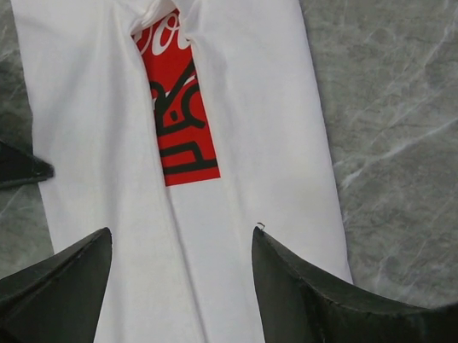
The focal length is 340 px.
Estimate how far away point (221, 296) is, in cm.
30.4
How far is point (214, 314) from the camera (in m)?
0.306
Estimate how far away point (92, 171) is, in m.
0.324
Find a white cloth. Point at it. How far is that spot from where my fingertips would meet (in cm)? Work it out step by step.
Where the fingertips would meet: pixel (179, 237), depth ≈ 14.9 cm
White cloth: pixel (180, 332), depth ≈ 31.3 cm
Ahead = object depth - fingertip depth = 31.3 - 14.9 = 16.4 cm
Right of the fingertips ≈ -0.5 cm
Down from the fingertips ≈ 10.9 cm
Total distance = √(ahead² + right² + down²) = √(16.4² + (-0.5)² + 10.9²) = 19.7 cm
